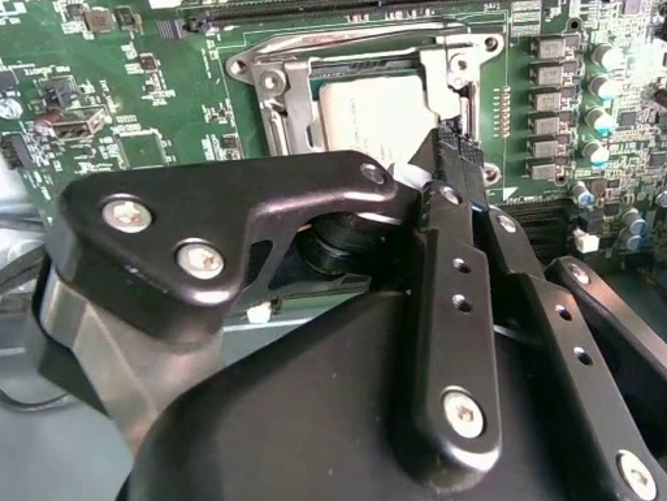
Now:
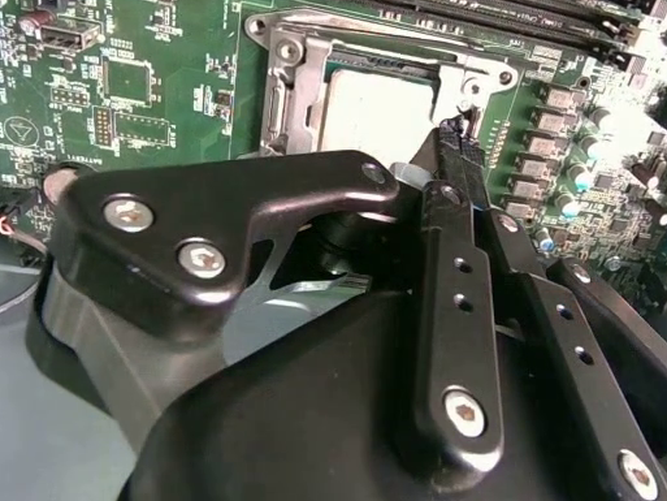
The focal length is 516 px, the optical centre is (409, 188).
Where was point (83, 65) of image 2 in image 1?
[101, 147]
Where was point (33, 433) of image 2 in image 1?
hidden
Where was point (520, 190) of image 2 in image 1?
[541, 151]
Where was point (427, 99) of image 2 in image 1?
[417, 88]
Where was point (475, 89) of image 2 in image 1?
[462, 64]
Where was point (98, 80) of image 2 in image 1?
[117, 157]
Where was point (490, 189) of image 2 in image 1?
[511, 158]
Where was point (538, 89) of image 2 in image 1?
[528, 45]
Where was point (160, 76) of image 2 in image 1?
[168, 137]
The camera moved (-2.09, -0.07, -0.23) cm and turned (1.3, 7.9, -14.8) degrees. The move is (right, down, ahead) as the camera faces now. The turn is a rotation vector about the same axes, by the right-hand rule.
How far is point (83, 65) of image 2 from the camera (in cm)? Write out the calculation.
In image 1: (101, 147)
Lens distortion: small
With the camera's turn undone = (101, 147) rotated by (-1.3, -7.9, 14.8) degrees = (19, 61)
Parallax in x = 19 - 83 = -64 px
Pixels from centre = 19 - 409 = -390 px
Depth = (focal length × move right - pixels from centre × move ahead) / parallax = (516 × (-2.09) - (-390) × (-0.23)) / (-64) = (-1078.44 - 89.7) / (-64) = -1168.14 / (-64) = 18.3 cm
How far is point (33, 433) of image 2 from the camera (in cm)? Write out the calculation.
In image 1: hidden, so can't triangulate
Depth by eye ≈ 16.3 cm
